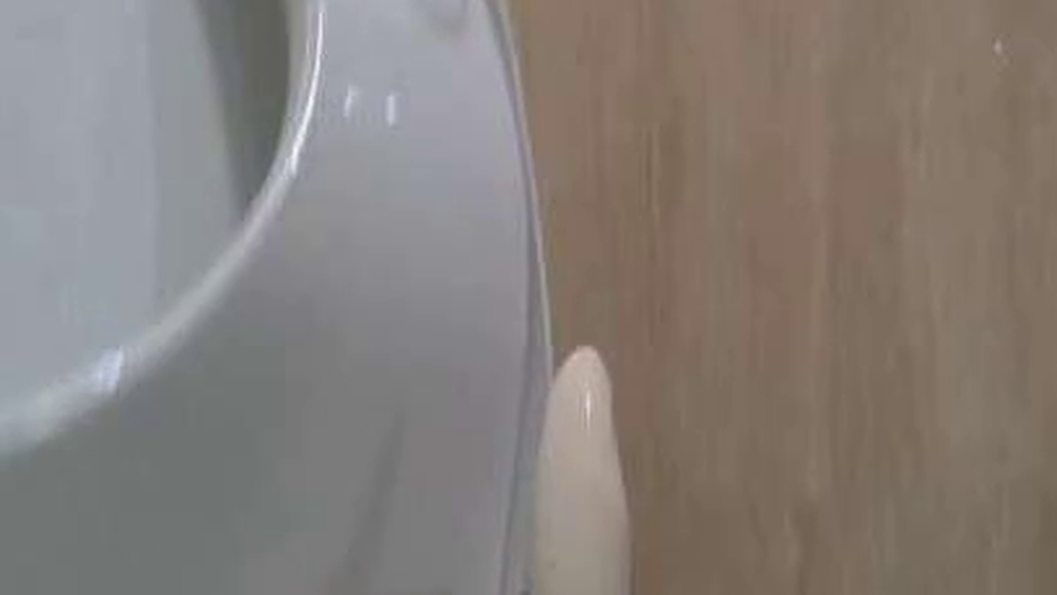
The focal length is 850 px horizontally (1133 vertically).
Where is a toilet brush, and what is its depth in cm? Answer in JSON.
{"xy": [577, 544], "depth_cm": 17.4}
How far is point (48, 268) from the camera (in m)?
0.235
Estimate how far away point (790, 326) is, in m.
0.564
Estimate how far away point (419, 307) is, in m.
0.250
